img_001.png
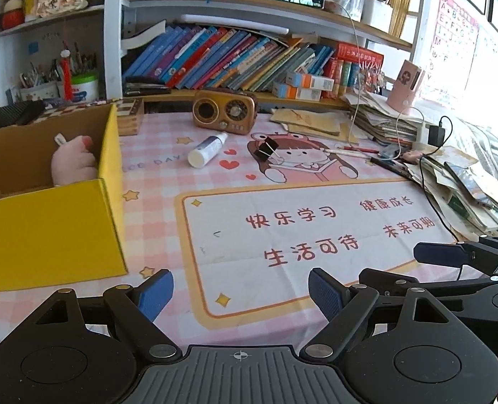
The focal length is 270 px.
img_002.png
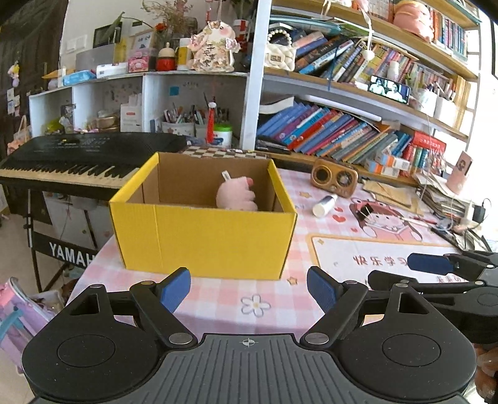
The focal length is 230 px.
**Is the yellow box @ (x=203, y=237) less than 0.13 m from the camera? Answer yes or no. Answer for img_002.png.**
no

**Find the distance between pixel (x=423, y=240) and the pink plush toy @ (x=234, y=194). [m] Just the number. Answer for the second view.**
0.494

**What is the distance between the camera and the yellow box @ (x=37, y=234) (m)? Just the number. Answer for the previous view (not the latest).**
0.174

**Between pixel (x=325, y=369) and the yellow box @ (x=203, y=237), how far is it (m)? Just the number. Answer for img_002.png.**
0.250

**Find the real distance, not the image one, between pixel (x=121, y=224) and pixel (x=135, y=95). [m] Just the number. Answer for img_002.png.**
0.789

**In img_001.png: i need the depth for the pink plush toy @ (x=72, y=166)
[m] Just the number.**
0.287

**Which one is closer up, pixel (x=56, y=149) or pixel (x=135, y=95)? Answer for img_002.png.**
pixel (x=56, y=149)

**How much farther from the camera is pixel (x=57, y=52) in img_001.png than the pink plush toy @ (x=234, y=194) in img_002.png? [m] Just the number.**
0.214

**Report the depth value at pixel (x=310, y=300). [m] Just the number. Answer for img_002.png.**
0.310

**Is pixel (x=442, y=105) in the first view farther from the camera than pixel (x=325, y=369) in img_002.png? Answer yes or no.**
yes

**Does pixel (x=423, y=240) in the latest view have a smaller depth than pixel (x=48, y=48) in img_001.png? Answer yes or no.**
yes

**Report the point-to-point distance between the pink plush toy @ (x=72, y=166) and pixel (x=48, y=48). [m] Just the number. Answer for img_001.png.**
0.756

